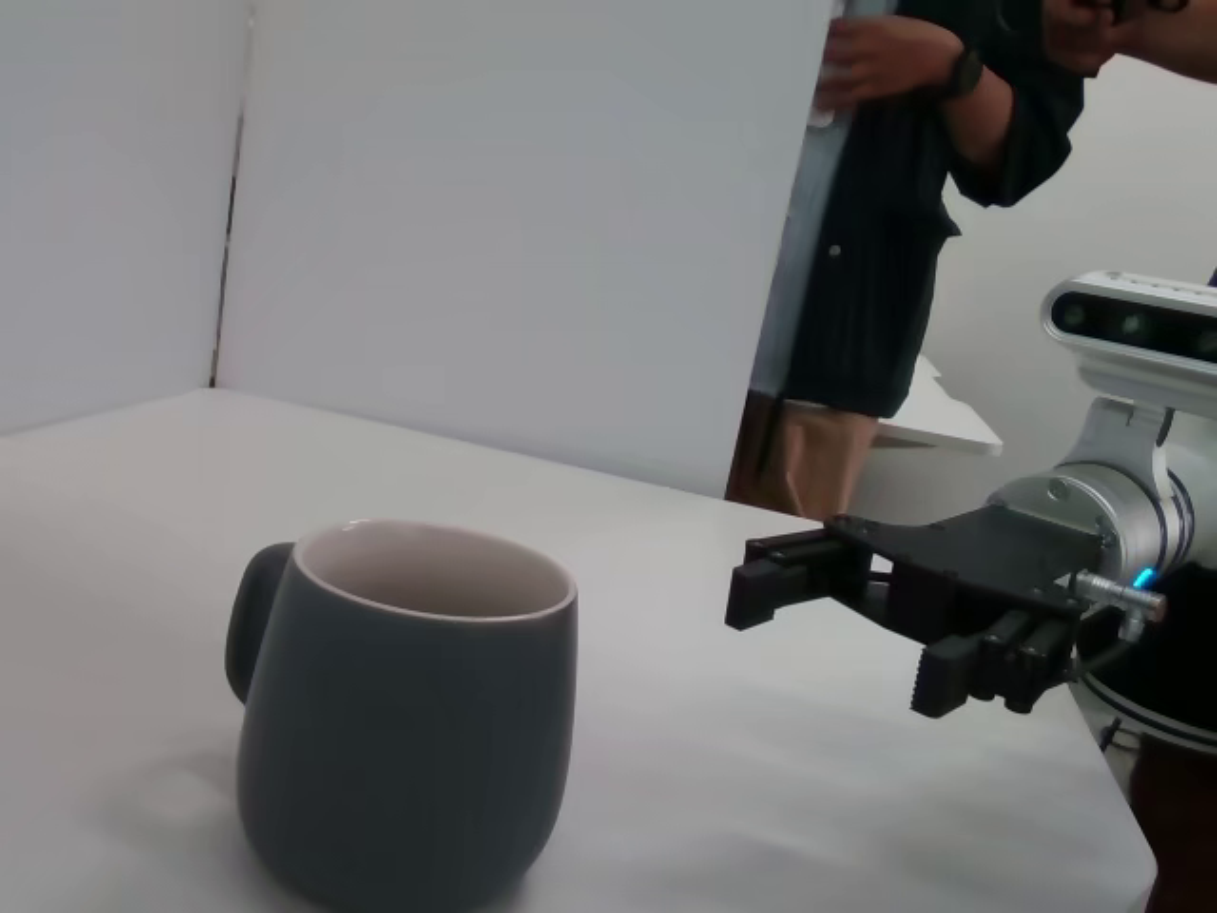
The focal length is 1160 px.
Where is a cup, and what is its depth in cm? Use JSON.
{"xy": [400, 660], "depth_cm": 29.1}
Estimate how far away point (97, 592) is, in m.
0.482
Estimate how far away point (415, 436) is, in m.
0.845
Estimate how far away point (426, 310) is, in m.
0.837
